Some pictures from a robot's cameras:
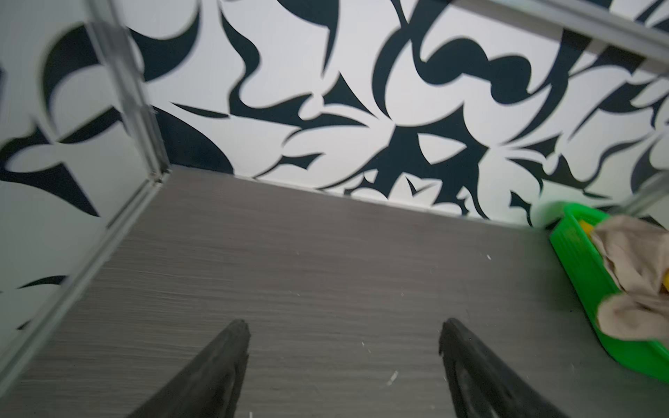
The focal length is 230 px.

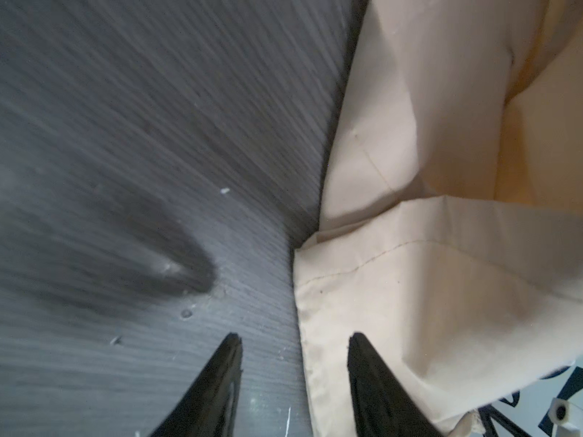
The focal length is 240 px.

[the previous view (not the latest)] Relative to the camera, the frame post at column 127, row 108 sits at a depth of 41.4 centimeters.
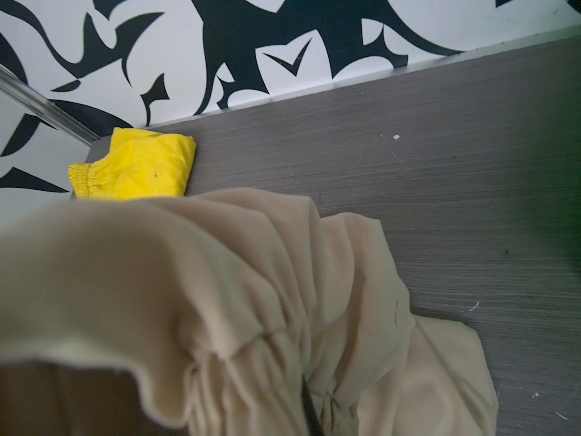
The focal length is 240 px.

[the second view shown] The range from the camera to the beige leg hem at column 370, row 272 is 12.8 centimeters.
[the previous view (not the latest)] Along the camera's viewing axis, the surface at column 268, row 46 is 7.5 centimeters out.
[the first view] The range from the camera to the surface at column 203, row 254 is 38.5 centimeters.
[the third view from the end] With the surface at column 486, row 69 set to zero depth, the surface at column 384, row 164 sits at 12.4 centimeters.
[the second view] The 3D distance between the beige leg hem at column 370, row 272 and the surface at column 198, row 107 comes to 10.5 centimeters.
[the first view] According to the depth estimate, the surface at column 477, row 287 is 47.7 centimeters from the camera.
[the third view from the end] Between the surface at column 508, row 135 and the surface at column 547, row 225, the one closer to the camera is the surface at column 508, row 135.
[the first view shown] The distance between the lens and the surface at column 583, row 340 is 45.3 centimeters.
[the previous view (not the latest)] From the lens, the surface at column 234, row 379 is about 8.8 centimeters away.
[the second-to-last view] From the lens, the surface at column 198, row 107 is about 7.2 centimeters away.
